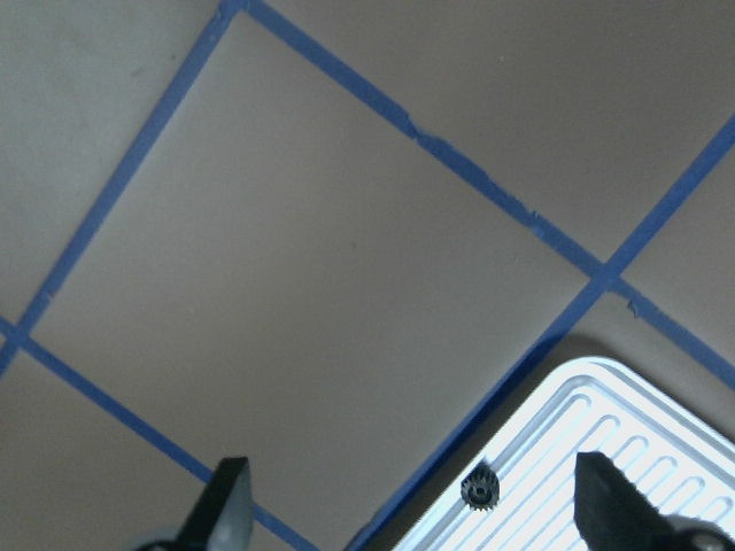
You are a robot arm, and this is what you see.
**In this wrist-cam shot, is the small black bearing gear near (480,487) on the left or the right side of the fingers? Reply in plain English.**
To line up with the small black bearing gear near (480,487), the gripper must shift right.

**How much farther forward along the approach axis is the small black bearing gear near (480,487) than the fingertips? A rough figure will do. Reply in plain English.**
Ignoring sideways offset, the small black bearing gear near (480,487) is ahead of the fingertips along the tool axis by 0.13 meters.

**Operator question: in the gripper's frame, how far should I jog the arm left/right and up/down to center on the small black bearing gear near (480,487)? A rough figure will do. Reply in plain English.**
In the tool frame, pointing the fingers straight at the small black bearing gear near (480,487) calls for a shift of 0.05 meters to the right and 0.07 meters down.

